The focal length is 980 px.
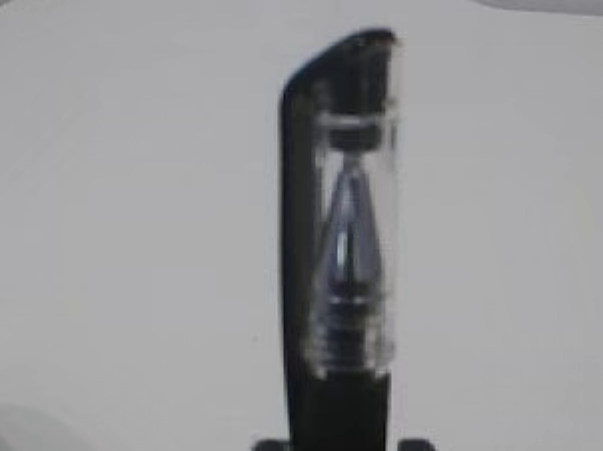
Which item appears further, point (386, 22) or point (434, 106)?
point (386, 22)

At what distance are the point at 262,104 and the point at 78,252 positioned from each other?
20.1 centimetres

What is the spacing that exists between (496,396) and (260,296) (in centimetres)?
13.3

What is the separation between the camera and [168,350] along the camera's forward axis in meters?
0.445

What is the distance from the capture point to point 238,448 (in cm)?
38.4

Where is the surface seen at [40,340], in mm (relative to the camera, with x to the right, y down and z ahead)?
(-121, 54, 462)

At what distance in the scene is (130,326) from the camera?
0.464 metres

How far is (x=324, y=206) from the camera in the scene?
10.6 cm

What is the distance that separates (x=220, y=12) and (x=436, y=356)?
0.520 m

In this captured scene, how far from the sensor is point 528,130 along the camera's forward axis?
60.1cm

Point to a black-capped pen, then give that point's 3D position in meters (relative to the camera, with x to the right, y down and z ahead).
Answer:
(338, 282), at (0.004, 0.006, 0.107)

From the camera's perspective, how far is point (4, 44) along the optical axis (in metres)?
0.842

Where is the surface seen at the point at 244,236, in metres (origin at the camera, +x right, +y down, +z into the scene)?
(-0.030, 0.006, 0.527)

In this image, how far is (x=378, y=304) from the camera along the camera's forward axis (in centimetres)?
10.9

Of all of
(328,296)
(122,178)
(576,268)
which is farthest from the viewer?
(122,178)

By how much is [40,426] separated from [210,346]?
0.263 ft

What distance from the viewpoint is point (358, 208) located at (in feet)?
0.347

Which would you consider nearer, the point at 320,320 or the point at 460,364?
the point at 320,320
